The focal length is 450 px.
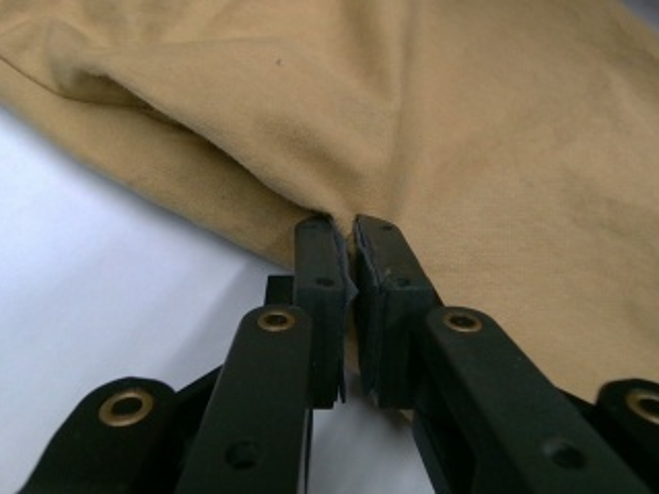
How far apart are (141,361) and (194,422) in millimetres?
67

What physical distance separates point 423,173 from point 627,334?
81 mm

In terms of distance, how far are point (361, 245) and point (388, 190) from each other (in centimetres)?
4.1

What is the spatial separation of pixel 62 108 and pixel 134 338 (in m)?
0.070

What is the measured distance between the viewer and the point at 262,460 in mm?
47

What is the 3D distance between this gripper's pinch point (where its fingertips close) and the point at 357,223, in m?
0.008

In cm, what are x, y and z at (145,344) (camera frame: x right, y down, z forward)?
(-5.3, 2.8, 12.5)

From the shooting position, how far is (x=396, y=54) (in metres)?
0.165

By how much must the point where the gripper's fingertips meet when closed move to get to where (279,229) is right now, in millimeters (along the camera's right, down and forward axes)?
(-19, -7, 13)

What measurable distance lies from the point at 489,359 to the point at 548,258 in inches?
3.85

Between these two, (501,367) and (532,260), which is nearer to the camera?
(501,367)

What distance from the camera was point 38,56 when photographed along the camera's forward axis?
0.124m

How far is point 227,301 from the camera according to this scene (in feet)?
0.409

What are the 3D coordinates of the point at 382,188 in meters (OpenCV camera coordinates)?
(0.015, -0.017, 0.133)

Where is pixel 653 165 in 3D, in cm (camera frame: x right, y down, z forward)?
(12.8, -3.2, 18.1)

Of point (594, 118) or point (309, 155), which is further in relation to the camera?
point (594, 118)

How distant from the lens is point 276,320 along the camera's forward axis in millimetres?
73

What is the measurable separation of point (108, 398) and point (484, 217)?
4.92 inches

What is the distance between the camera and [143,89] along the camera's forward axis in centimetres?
11.4

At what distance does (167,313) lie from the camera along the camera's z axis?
5.11 inches

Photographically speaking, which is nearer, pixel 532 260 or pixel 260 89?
pixel 260 89

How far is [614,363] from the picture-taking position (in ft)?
0.449

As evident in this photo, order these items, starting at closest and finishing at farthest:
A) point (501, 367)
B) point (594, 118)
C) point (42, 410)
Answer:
point (501, 367), point (42, 410), point (594, 118)

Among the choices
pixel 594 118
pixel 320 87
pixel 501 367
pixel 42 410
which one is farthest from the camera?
pixel 594 118

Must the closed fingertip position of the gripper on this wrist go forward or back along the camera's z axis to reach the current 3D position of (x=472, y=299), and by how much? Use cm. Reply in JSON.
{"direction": "forward", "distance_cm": 2.2}

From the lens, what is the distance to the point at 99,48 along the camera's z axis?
0.123 meters

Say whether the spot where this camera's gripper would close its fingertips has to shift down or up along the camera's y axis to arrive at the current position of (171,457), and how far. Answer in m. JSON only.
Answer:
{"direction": "down", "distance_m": 0.026}
